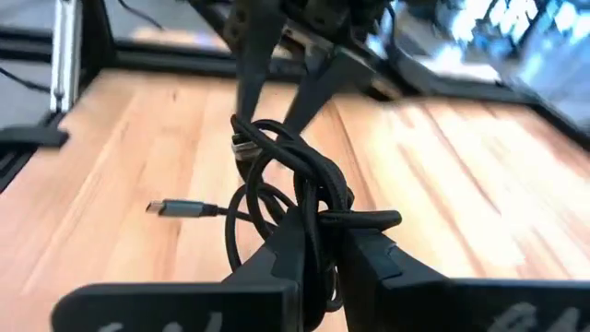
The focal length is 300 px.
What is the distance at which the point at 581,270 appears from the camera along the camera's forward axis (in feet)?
0.922

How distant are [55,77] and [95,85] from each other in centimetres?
5.1

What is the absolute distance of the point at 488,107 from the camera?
20.50 inches

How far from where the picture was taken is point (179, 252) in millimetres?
233

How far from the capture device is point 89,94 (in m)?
0.371

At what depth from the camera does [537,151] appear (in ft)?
1.421

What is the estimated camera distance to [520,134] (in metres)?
0.466

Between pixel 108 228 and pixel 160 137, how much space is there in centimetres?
12.2

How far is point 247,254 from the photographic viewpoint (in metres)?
0.240

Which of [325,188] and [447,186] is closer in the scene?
[325,188]

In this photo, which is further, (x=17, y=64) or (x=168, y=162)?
(x=17, y=64)

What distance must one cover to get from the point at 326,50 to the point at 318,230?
12.2 centimetres

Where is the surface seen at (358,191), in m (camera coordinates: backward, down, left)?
(-0.315, 0.024, -0.069)

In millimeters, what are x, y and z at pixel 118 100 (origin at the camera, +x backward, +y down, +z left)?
(-369, -84, 217)

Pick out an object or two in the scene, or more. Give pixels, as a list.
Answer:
- coiled black USB-C cable [290, 180]

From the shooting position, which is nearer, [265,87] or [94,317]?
[94,317]

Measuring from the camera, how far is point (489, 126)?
18.48 inches

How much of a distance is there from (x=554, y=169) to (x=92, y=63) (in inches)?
25.39
